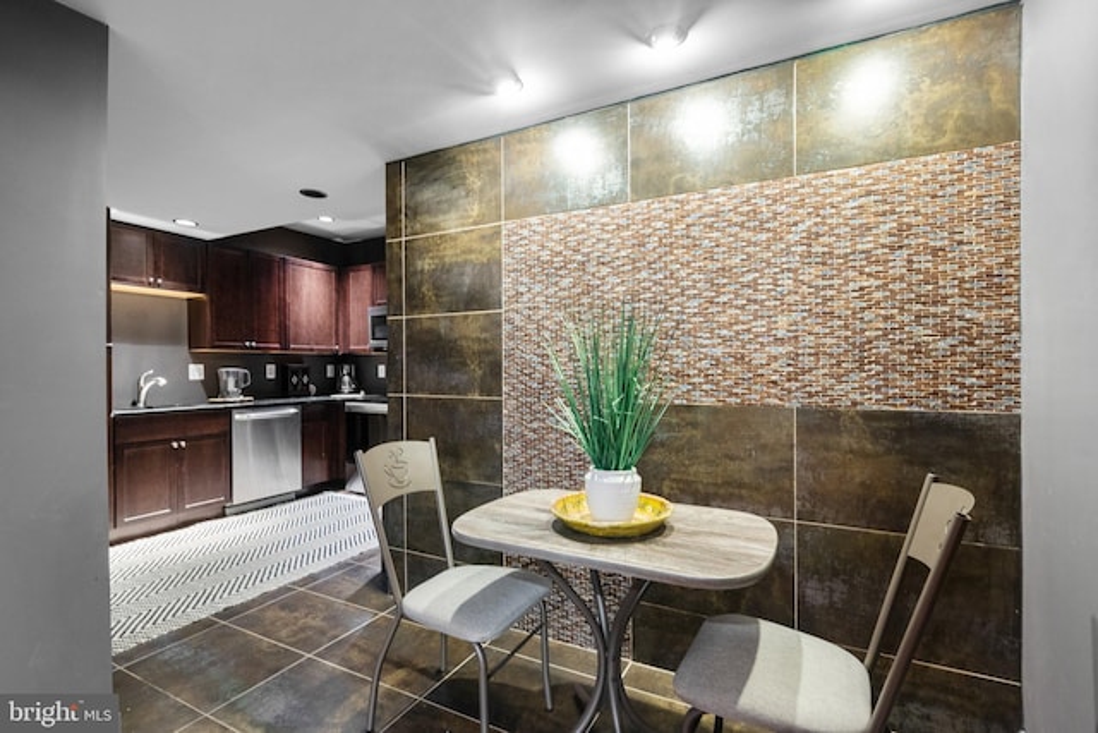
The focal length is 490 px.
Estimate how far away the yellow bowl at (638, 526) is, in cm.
147.2
